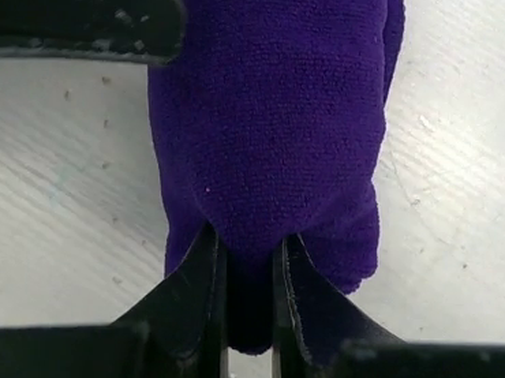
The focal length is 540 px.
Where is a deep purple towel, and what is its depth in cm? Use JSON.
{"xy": [268, 122], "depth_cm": 12.7}
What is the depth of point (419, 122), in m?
0.206
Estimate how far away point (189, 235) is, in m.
0.144
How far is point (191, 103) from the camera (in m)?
0.133
